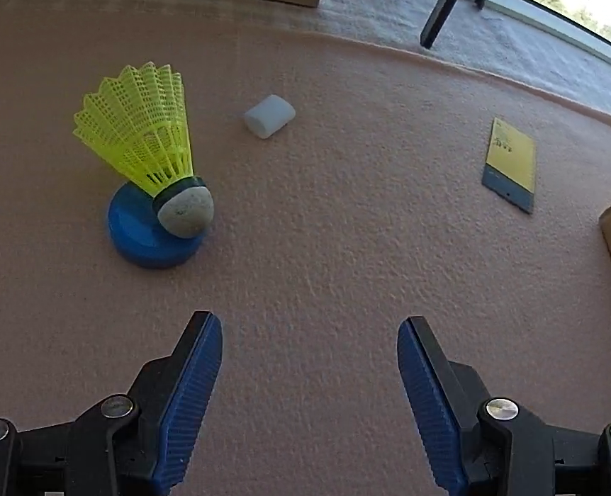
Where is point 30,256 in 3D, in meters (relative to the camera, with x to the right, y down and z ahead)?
(-0.138, 0.007, 0.188)

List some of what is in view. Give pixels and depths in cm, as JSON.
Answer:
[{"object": "blue disc", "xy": [137, 239], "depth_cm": 19.6}, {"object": "pink bench", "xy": [343, 235], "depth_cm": 24.8}, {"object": "yellow shuttlecock", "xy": [147, 134], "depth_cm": 18.3}]

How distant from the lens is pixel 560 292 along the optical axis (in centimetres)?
27.8

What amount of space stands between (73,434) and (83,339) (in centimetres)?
12.6

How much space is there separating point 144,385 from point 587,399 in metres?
0.284

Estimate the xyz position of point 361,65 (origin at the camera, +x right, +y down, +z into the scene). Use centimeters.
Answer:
(4.6, -14.9, 33.3)

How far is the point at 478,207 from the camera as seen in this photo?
11.50 inches

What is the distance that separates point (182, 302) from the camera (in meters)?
0.203

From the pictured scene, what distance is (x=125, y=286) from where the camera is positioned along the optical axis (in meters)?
0.198

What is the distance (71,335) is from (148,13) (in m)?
0.257

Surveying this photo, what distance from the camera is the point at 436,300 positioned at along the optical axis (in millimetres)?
245

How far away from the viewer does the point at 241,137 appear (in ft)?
0.855

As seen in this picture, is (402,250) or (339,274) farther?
(402,250)

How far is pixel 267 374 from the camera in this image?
199mm

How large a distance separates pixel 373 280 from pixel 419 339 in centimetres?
13.5

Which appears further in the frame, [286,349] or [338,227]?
[338,227]

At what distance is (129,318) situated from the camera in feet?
0.627

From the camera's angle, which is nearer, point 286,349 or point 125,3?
point 286,349
